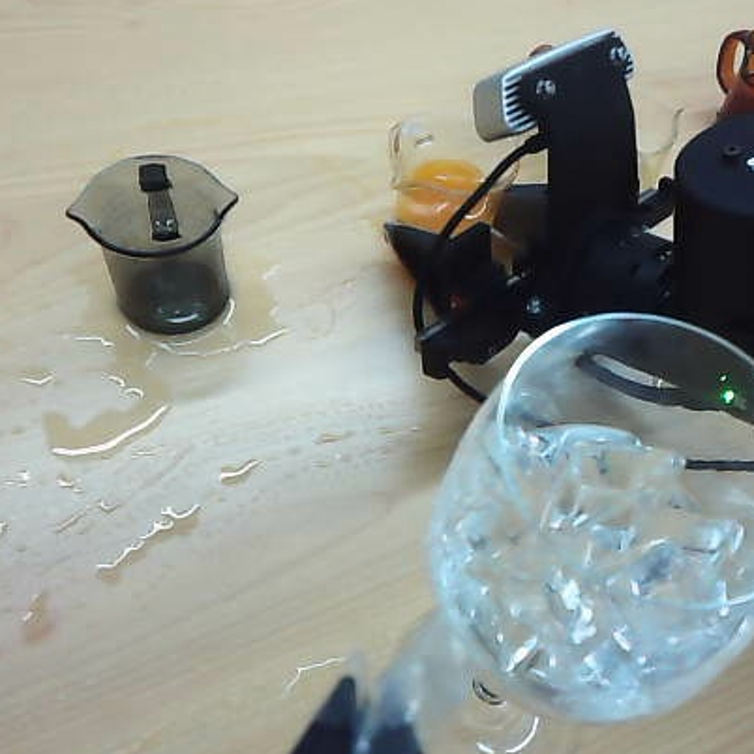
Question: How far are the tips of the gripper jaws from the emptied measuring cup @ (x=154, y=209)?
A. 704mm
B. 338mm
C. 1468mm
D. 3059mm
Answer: B. 338mm

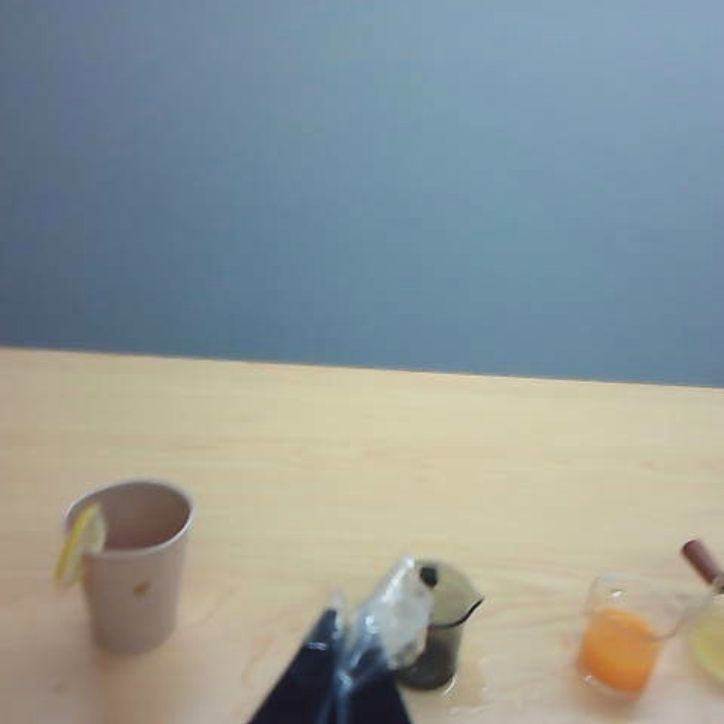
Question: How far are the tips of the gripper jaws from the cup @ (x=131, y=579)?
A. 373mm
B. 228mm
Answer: A. 373mm

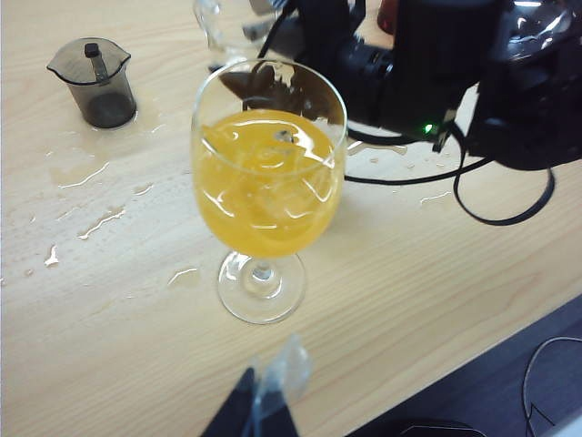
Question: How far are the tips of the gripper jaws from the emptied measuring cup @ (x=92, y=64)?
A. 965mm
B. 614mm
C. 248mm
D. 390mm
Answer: D. 390mm

